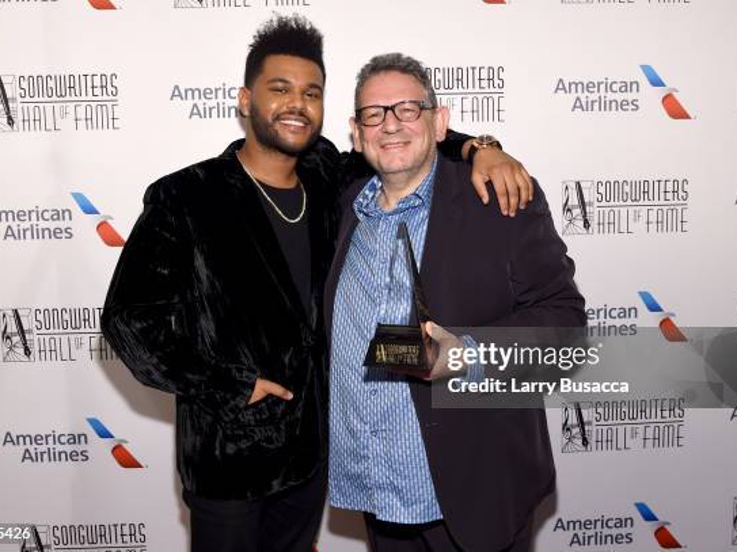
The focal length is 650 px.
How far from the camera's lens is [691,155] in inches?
98.9

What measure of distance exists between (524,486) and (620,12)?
5.96 ft

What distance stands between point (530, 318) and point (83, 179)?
68.8 inches

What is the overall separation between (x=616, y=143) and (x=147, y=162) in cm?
178

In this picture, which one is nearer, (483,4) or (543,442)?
(543,442)

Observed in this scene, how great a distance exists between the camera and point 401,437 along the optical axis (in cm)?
153

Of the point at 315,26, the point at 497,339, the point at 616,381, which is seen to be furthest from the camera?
the point at 616,381

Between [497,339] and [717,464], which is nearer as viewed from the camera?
[497,339]

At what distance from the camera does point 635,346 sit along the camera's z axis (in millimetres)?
2576

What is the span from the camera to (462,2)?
94.1 inches

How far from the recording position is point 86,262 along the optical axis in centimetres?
242

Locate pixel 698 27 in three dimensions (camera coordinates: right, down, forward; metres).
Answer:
(1.25, -0.94, 2.47)

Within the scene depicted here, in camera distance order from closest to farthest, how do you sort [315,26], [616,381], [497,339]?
[497,339] → [315,26] → [616,381]

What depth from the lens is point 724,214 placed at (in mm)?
2549

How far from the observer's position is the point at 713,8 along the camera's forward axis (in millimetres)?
2477

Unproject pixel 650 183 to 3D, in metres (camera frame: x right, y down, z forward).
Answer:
(1.09, -0.36, 2.51)

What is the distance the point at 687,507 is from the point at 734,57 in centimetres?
179

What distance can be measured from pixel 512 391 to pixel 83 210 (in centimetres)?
173

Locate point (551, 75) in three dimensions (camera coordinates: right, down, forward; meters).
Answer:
(0.69, -0.76, 2.45)

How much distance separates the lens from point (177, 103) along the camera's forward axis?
2.38 meters

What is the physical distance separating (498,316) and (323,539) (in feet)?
4.85

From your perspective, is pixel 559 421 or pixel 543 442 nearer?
pixel 543 442

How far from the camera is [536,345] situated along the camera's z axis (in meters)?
1.50
